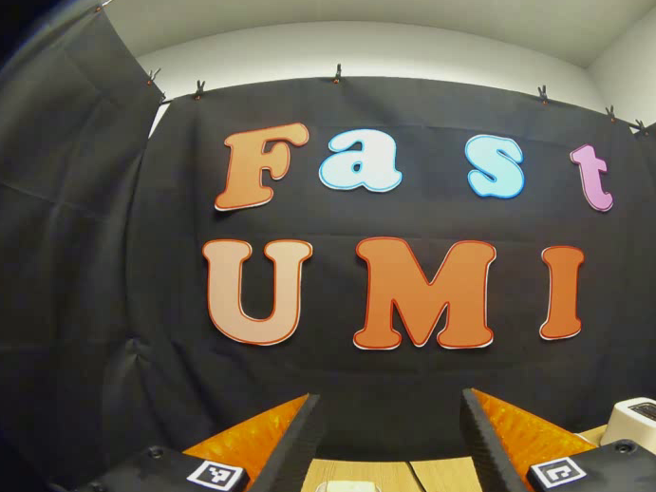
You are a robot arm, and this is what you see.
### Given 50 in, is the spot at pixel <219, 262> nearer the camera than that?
yes

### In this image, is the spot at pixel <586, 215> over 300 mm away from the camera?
yes

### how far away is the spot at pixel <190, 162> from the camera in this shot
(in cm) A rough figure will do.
87 cm

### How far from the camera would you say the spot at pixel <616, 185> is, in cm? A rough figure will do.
60 cm

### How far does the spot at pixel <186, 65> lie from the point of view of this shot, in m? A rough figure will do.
1.69 m

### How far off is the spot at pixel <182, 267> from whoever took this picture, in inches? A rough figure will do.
30 in

